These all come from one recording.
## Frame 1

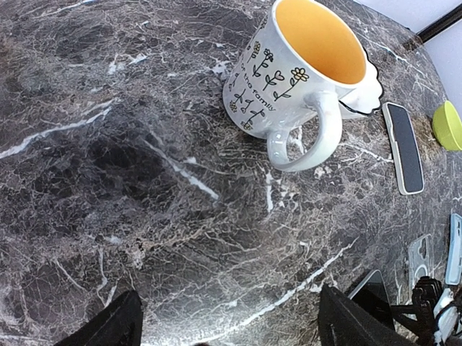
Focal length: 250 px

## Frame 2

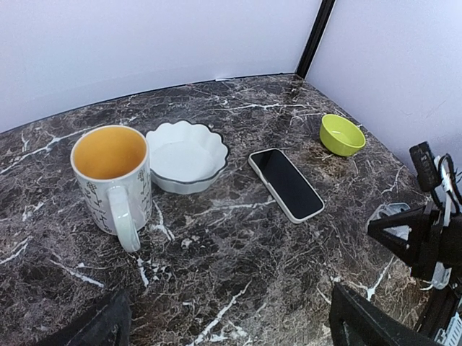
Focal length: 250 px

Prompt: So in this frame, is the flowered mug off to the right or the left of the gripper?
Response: left

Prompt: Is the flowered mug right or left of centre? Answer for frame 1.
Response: right

